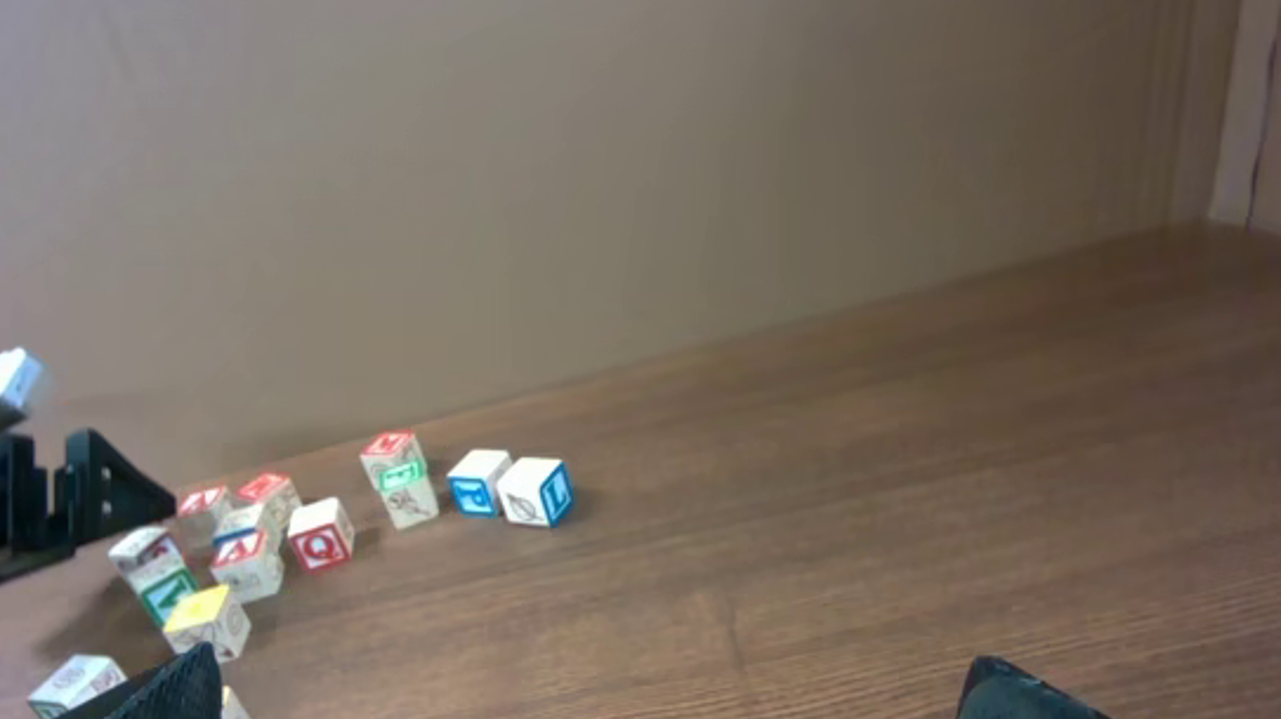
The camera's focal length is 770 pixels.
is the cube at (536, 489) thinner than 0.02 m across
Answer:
no
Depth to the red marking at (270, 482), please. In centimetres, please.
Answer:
about 53 cm
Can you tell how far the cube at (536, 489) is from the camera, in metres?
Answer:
about 0.45 m
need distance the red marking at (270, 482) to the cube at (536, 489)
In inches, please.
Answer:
about 8 in
